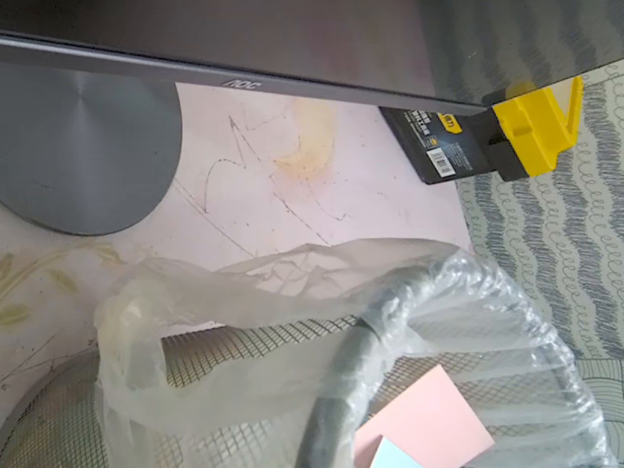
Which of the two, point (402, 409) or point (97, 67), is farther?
point (402, 409)

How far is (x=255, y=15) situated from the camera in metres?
0.216

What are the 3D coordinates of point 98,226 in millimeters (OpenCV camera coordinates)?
(-158, -5, 382)

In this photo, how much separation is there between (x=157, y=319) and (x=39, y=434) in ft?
0.433

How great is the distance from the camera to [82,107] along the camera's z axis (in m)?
0.382

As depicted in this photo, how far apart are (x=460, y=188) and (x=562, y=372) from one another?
0.705 metres

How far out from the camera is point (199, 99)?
0.497 m

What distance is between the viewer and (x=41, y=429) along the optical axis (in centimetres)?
27.7

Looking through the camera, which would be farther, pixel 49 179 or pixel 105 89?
pixel 105 89

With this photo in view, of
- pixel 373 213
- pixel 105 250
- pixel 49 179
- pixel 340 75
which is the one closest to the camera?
pixel 340 75

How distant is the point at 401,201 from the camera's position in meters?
0.748

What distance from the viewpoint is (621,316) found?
2.917ft

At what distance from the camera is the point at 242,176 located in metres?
0.525

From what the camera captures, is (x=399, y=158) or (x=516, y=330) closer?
(x=516, y=330)

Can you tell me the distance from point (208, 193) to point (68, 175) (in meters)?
0.144

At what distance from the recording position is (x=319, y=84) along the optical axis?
12.66 inches

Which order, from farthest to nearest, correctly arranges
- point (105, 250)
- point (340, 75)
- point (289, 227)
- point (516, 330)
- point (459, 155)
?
point (459, 155), point (289, 227), point (105, 250), point (340, 75), point (516, 330)

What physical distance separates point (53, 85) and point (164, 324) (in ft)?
0.808

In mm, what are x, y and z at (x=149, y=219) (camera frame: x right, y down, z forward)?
(-134, -11, 431)

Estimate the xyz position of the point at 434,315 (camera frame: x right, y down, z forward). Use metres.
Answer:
(0.047, 0.031, 0.244)

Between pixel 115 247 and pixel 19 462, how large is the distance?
0.165m

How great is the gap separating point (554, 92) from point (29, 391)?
64.1cm

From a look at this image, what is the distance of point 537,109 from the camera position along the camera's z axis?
661 millimetres
